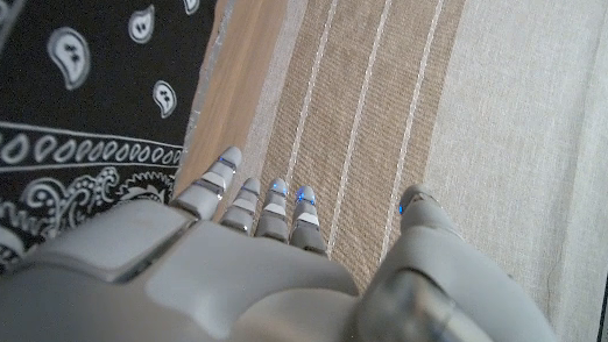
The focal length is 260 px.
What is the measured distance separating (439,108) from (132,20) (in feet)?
1.821

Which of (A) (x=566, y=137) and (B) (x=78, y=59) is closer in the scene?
(B) (x=78, y=59)

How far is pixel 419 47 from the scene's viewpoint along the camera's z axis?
55.2 centimetres

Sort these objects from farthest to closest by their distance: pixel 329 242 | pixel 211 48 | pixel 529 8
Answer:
pixel 529 8 > pixel 329 242 > pixel 211 48

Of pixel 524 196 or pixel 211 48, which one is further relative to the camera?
pixel 524 196

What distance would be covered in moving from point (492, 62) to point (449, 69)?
0.333 feet

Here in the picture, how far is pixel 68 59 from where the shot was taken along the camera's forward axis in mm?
106

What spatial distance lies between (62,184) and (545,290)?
2.516 feet

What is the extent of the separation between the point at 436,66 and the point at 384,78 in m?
0.116

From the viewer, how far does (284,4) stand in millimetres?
516

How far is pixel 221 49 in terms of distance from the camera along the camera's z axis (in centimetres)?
26.8

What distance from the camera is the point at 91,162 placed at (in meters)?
0.133

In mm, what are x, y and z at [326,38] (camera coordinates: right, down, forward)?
(48, -252, 540)

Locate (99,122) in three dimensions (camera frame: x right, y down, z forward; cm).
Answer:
(-10.2, -2.2, 13.1)

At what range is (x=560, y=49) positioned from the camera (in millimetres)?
579

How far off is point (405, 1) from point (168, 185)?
0.595 metres

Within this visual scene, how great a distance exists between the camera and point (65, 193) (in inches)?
4.81

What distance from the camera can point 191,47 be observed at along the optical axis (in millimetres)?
188

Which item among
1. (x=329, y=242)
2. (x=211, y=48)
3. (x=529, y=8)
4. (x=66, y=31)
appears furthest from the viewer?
(x=529, y=8)

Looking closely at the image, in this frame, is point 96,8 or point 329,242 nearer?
point 96,8

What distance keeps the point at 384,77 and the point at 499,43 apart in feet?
0.891

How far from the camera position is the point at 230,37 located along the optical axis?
0.921 ft

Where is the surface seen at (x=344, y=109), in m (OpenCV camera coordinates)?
(0.083, -0.114, 0.528)
